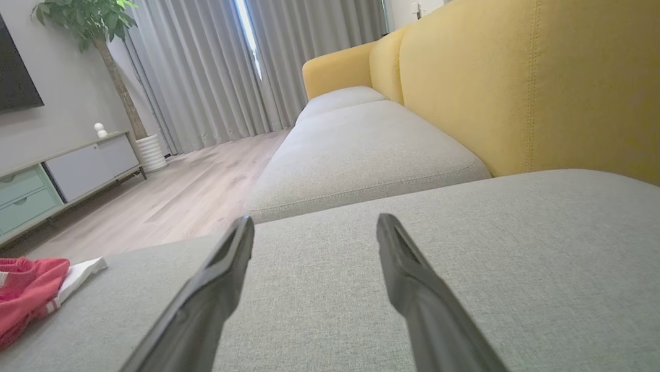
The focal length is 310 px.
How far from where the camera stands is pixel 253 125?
12.453 ft

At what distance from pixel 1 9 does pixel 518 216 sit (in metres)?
3.507

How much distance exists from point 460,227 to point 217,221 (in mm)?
1395

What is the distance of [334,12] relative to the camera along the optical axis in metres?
3.369

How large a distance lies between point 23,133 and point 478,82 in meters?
2.990

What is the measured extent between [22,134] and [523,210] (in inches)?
121.74

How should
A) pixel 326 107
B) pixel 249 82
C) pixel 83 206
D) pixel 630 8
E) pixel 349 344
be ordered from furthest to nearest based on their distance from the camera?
pixel 249 82 → pixel 83 206 → pixel 326 107 → pixel 630 8 → pixel 349 344

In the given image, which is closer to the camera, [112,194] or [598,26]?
[598,26]

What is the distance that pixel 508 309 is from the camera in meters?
0.234

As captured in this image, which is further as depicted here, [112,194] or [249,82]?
[249,82]

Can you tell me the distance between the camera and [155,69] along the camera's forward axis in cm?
354.9

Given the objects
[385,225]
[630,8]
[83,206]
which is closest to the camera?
[385,225]

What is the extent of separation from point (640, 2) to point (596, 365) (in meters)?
0.565

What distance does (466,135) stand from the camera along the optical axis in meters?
0.783

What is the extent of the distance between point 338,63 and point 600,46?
7.885 ft

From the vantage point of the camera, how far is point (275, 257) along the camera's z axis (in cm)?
36.0

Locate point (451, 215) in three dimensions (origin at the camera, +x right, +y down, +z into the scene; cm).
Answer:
(14.6, 3.6, 37.4)

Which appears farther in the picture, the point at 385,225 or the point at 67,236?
the point at 67,236

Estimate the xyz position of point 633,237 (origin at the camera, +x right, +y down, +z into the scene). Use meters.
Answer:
(0.278, 0.047, 0.282)

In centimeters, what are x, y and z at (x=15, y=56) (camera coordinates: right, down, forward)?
(-234.7, -97.5, 207.8)

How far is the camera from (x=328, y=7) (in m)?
3.351

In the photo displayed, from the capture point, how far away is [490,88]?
630mm

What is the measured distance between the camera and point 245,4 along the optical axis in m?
3.331
